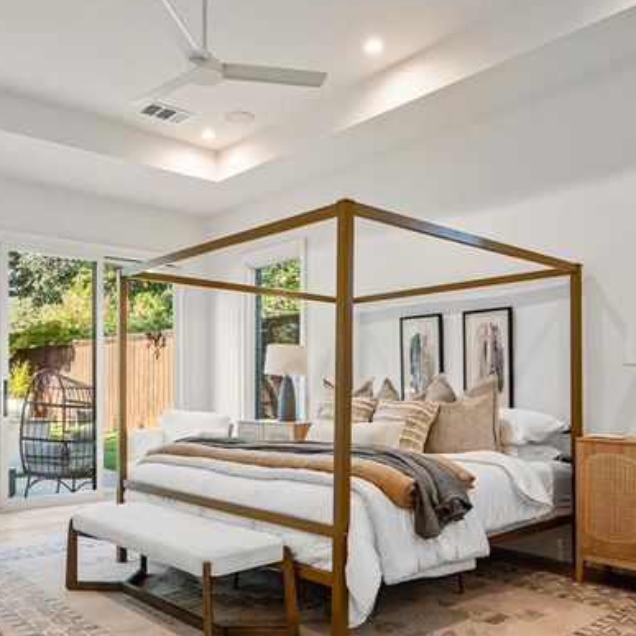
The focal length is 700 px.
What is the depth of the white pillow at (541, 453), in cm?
418.9
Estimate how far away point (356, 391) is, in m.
5.076
